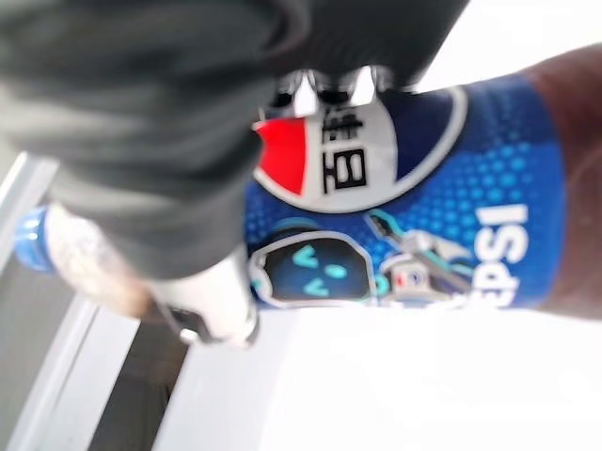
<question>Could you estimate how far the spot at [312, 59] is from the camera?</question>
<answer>about 6.4 cm</answer>
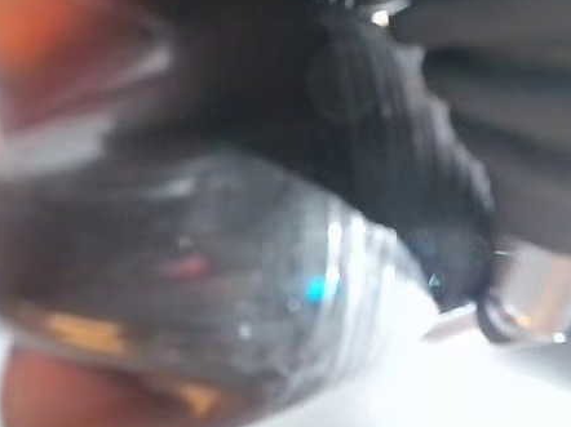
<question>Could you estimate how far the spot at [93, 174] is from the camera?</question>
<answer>about 7.0 cm</answer>
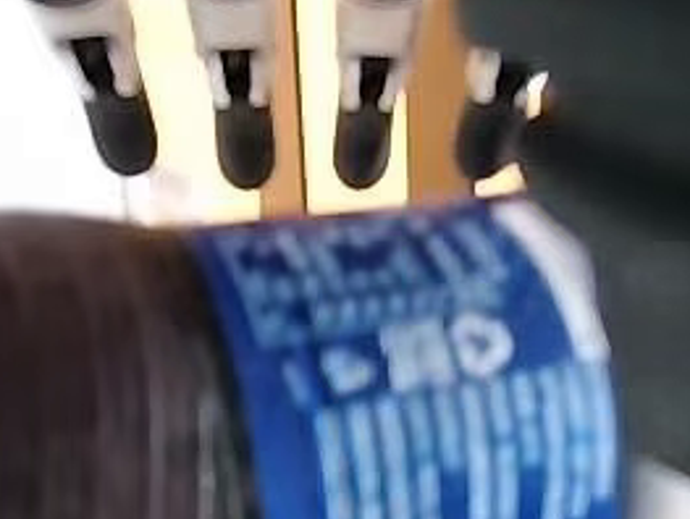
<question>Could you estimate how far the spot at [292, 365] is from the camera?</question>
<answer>about 8.9 cm</answer>
